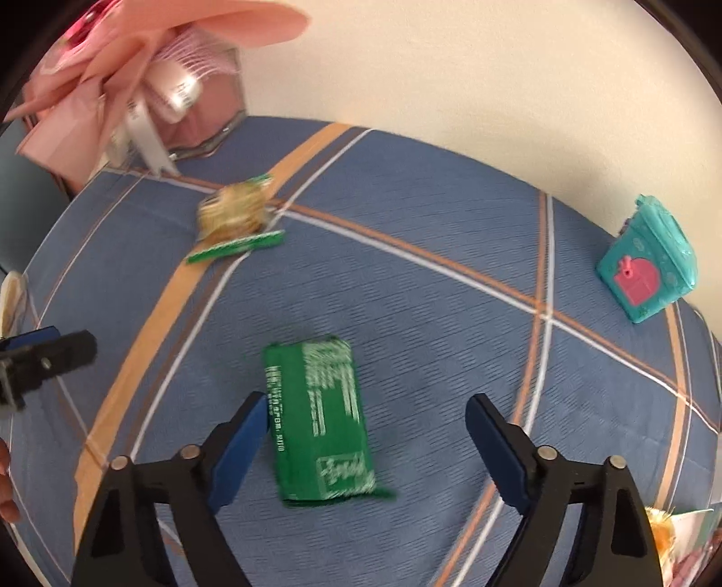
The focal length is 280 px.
**Question:** Judging by depth only, is the blue checked tablecloth at (429, 280) nearer to the viewer than the spot at pixel (431, 551)? Yes or no?
**Answer:** No

**Question:** Compute the norm of the vector from the blue checked tablecloth at (429, 280) to the spot at pixel (437, 371). Round it. Tell me briefly.
**Answer:** roughly 6cm

**Question:** Depth to the spot at pixel (437, 371), please. Round it. Tell me briefly.
**Answer:** Roughly 14cm.

**Question:** Kindly provide the distance between the spot at pixel (220, 407) and the green snack packet at (321, 420). Round it. Tell me briefly.
**Answer:** Just about 6cm.

